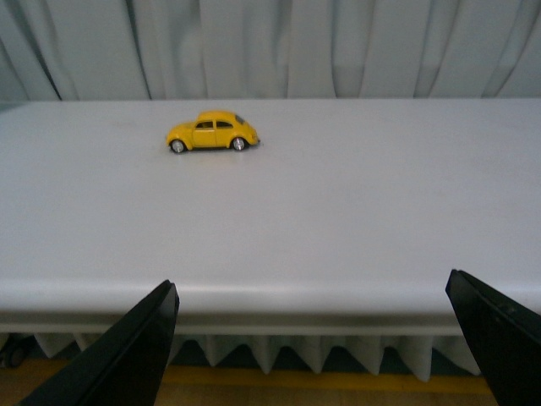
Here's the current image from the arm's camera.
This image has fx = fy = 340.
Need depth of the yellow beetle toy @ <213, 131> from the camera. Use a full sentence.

In this image, the depth of the yellow beetle toy @ <213, 131> is roughly 45.5 cm.

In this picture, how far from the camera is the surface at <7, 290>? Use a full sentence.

Measured from the camera, the surface at <7, 290> is 26.4 cm away.

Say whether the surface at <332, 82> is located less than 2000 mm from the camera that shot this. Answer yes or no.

Yes.

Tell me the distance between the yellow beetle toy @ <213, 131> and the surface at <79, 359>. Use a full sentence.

The Euclidean distance from the yellow beetle toy @ <213, 131> to the surface at <79, 359> measures 40.9 cm.

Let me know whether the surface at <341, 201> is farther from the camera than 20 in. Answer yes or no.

No.

